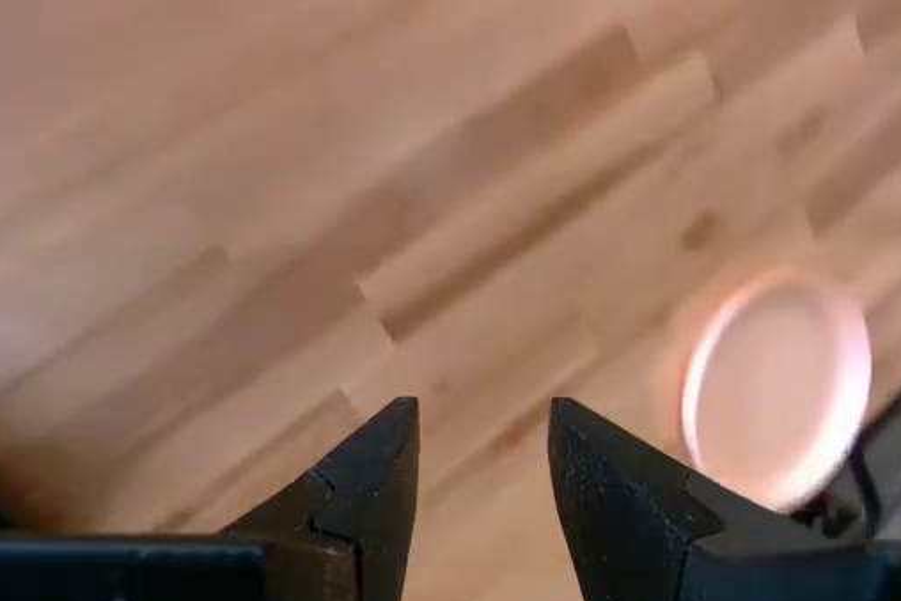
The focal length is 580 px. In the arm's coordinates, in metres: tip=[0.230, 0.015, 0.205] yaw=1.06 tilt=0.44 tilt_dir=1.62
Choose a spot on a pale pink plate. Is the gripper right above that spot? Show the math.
Pale pink plate: at (777, 380)
Going straight down, the gripper lands at: (311, 314)
Offset right in the picture ≈ 0.364 m
Offset up in the picture ≈ -0.066 m
Picture right, in the arm's axes = (cos(yaw), sin(yaw)) = (cos(1.06), sin(1.06)) = (0.489, 0.872)
Picture up, in the arm's axes = (-sin(yaw), cos(yaw)) = (-0.872, 0.489)
Move = offset right × picture right + offset up × picture up = 0.364 × (0.489, 0.872) + (-0.066) × (-0.872, 0.489) = (0.236, 0.285) m
New position = tip + move = (0.230, 0.015) + (0.236, 0.285) = (0.466, 0.300) m
Length of the move = √(0.236² + 0.285²) = 0.370 m
Lined up (within 0.02 m)? 0.370 ≥ 0.02, so no
